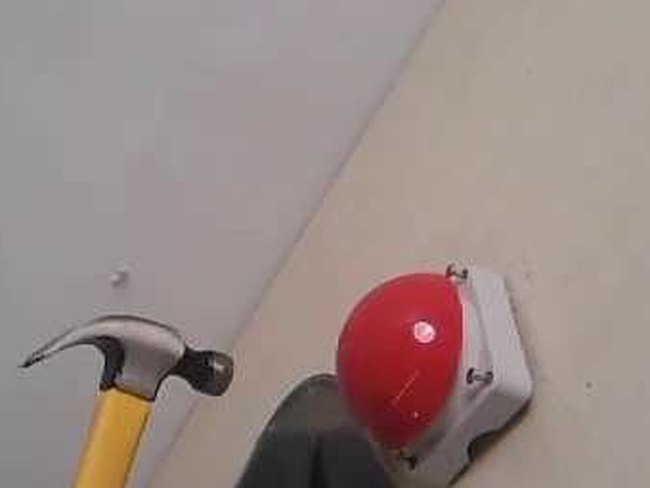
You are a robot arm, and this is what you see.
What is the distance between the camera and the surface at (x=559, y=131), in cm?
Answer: 50.2 centimetres.
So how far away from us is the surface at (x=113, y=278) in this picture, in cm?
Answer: 81.4 centimetres.
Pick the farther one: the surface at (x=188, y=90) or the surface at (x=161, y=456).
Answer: The surface at (x=161, y=456).
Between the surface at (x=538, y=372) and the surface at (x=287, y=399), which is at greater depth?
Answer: The surface at (x=287, y=399).
